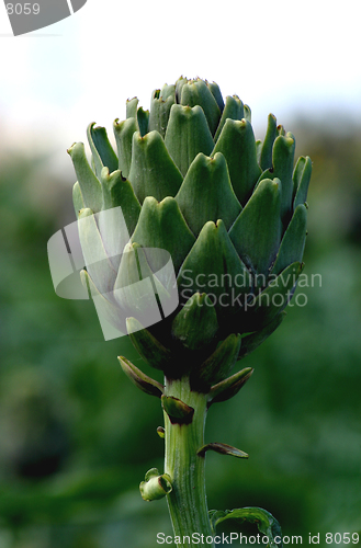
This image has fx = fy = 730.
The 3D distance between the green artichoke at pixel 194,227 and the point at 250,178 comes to 1.1in.
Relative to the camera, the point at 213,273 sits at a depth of 10.2in.
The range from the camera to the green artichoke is 10.4in.
